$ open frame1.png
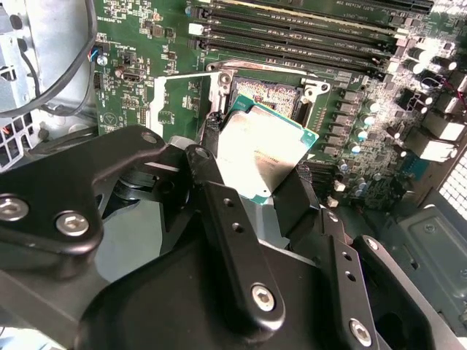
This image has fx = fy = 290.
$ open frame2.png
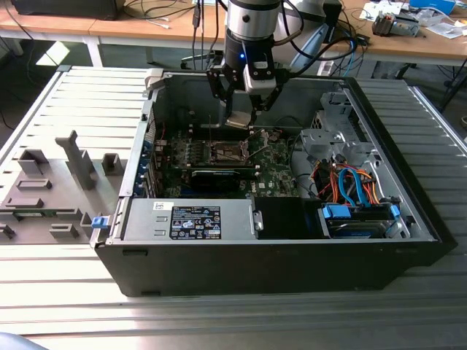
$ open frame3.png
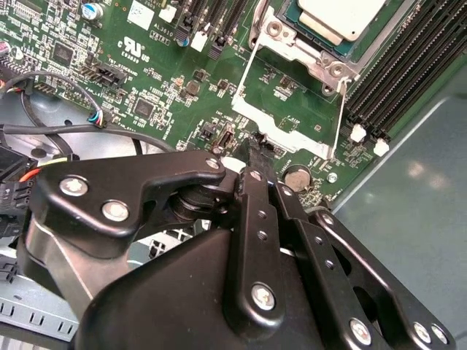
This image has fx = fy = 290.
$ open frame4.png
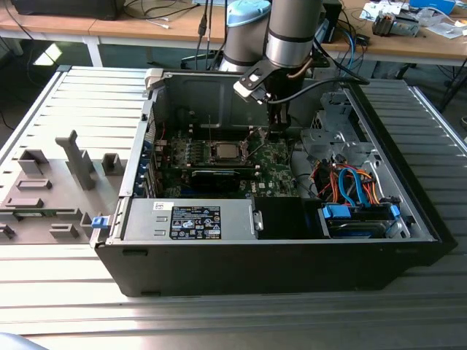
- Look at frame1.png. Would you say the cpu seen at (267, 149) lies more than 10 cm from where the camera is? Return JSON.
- {"result": true}
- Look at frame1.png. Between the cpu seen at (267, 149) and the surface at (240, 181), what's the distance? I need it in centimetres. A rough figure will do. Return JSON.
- {"result_cm": 2}
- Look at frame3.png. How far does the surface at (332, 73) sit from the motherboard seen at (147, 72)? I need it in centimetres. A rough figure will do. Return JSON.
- {"result_cm": 12}
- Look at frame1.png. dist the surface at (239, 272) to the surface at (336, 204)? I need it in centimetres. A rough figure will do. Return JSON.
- {"result_cm": 24}
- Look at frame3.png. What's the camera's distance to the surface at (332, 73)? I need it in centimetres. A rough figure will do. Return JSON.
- {"result_cm": 18}
